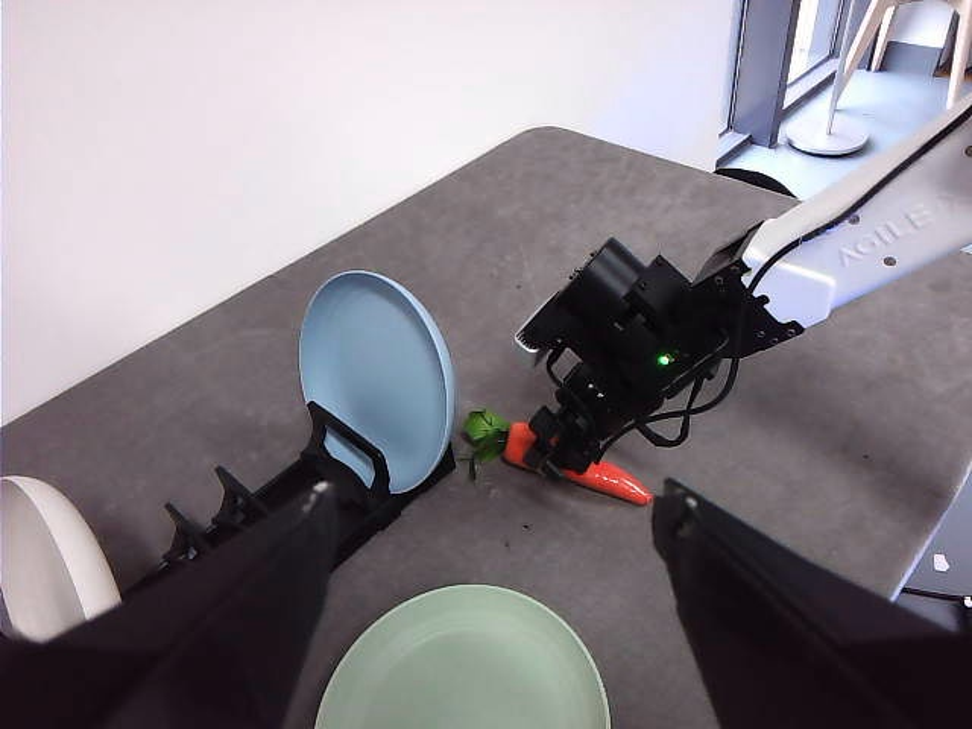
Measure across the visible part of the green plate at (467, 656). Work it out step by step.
Actual span ≈ 17.8 cm
Edges: (345, 656), (590, 656)
Span in the image = 590 - 345 = 245 px
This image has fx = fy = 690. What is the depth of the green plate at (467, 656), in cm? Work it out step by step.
Distance from the camera = focal length × actual span / span in the image = 690 × 17.8 / 245 = 50.1 cm
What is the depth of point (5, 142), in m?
0.65
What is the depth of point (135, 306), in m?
0.81
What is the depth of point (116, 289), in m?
0.78
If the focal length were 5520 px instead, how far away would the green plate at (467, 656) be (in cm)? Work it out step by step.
Distance from the camera = focal length × actual span / span in the image = 5520 × 17.8 / 245 = 401.0 cm
